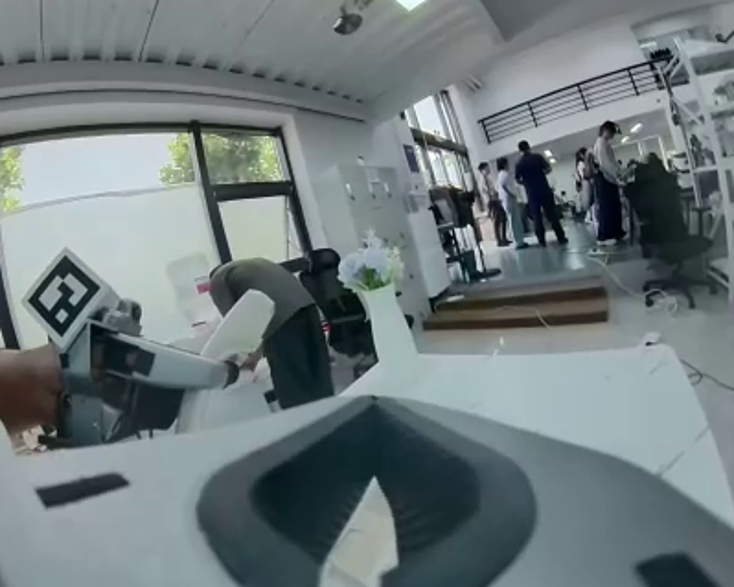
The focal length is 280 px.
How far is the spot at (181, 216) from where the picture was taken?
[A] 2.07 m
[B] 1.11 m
[A]
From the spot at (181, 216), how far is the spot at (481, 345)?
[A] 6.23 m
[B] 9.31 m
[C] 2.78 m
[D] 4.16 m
[C]
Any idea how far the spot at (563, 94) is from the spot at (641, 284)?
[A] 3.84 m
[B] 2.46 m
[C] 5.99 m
[A]
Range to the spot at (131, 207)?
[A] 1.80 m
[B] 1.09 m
[A]
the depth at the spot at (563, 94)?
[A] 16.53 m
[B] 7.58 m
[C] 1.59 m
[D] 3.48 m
[D]
